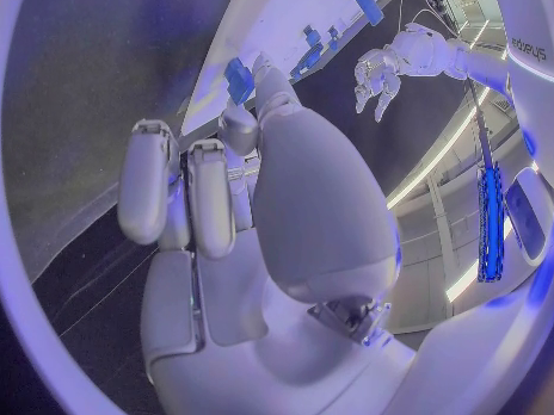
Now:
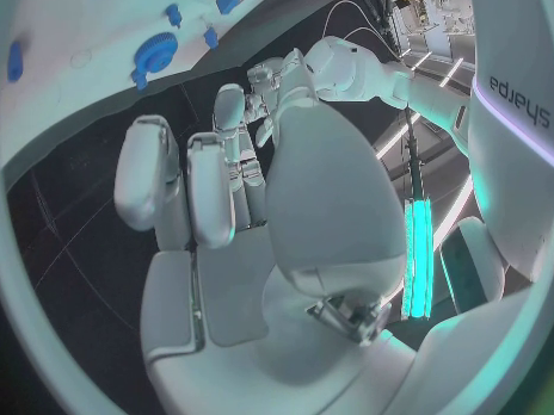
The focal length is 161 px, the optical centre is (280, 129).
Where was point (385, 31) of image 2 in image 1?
[442, 12]
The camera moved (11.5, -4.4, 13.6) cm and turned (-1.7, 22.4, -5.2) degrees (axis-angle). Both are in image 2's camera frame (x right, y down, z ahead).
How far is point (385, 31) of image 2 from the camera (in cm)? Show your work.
Same point in image 1: (442, 12)
Lens distortion: too large to triangulate
Depth by eye ~ 58.2 cm
